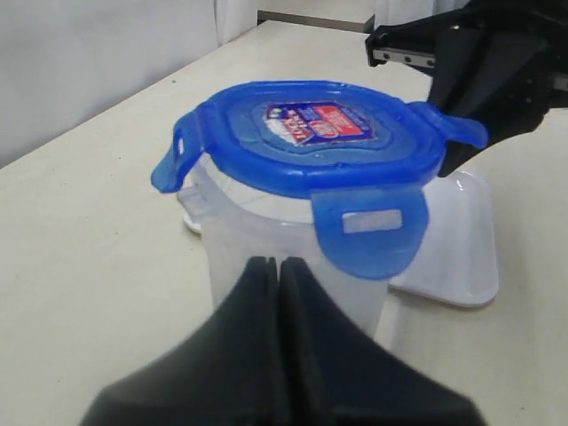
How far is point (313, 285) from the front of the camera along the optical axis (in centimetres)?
9.9

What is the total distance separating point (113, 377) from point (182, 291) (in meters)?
0.073

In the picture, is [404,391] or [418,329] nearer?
[404,391]

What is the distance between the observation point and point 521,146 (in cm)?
51.3

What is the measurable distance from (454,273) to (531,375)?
0.085 meters

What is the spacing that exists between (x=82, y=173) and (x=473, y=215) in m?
0.374

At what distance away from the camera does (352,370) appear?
0.210 ft

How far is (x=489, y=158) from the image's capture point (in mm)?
488

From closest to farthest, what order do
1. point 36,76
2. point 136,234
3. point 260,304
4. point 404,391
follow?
1. point 404,391
2. point 260,304
3. point 136,234
4. point 36,76

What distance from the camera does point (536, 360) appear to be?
275 millimetres

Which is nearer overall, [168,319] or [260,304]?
[260,304]

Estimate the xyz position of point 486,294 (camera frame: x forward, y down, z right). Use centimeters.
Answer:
(31.5, 7.2, 14.6)

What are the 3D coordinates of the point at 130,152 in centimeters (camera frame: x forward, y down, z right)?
(47.4, -4.5, -16.5)

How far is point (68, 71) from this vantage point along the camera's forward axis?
502mm

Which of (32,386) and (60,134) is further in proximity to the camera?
(60,134)

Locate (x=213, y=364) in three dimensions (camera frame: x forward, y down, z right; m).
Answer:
(0.065, 0.025, -0.010)

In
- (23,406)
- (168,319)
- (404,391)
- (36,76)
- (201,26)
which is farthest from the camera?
(201,26)

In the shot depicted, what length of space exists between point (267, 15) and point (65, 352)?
36.73 inches

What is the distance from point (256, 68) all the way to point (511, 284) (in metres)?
0.515

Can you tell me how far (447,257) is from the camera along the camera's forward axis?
0.347 m

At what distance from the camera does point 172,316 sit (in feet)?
0.966

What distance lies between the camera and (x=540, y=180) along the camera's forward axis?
1.486 feet

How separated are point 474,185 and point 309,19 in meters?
0.707
